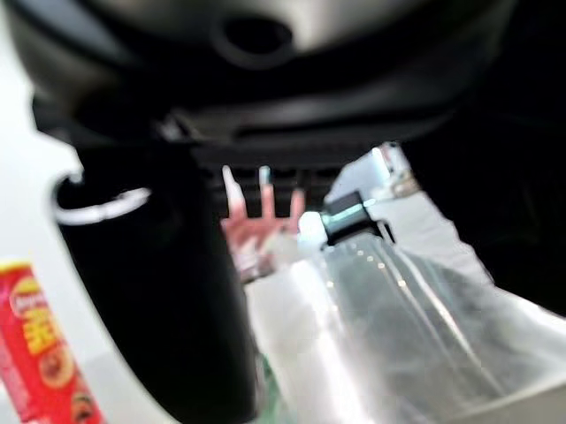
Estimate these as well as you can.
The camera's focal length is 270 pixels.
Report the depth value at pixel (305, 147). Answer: ~6.7 centimeters
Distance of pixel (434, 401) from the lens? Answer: ~17.1 centimeters
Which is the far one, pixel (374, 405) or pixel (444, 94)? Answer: pixel (374, 405)
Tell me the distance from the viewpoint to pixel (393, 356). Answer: ~21.3 centimeters
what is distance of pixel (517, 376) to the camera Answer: ~17.7 centimeters
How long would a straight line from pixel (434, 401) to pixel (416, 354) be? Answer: ~3.8 centimeters
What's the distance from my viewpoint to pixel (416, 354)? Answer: ~20.7 centimeters
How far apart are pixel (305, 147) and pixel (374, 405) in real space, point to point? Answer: ~19.1 centimeters
